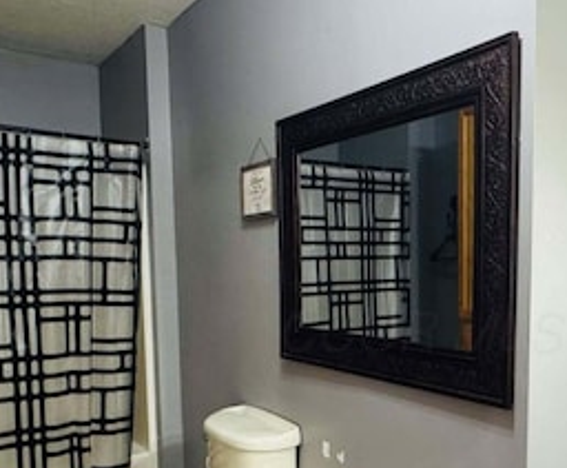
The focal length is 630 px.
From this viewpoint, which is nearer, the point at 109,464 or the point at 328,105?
the point at 328,105

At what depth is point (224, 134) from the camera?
2783 millimetres

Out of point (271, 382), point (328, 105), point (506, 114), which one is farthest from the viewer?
point (271, 382)

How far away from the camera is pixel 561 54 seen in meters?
1.39

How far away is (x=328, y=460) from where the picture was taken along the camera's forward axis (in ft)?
6.77

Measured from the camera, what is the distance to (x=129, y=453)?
314 centimetres

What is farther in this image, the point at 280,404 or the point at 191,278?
the point at 191,278

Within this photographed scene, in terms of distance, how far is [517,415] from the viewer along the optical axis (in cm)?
134

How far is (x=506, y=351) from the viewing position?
137cm

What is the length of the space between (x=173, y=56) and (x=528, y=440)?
2.54 meters

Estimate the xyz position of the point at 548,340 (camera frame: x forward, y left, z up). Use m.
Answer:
(1.35, -0.61, -0.24)

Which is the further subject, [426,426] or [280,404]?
[280,404]

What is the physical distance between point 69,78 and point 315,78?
2.23 metres

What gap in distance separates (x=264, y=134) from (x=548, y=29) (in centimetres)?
127

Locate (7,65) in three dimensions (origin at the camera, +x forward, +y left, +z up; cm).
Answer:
(386, 137, 83)

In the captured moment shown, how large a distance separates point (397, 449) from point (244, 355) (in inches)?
40.2

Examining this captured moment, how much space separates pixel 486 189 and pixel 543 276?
25cm

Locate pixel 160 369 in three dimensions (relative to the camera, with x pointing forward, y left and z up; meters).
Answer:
(3.24, 0.58, -0.68)

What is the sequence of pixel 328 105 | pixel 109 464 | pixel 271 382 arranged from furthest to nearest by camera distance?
pixel 109 464 → pixel 271 382 → pixel 328 105

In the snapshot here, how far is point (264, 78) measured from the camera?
2.47 meters

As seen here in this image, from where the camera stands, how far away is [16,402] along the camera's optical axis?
122 inches

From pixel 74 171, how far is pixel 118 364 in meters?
0.90

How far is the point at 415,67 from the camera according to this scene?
171 cm
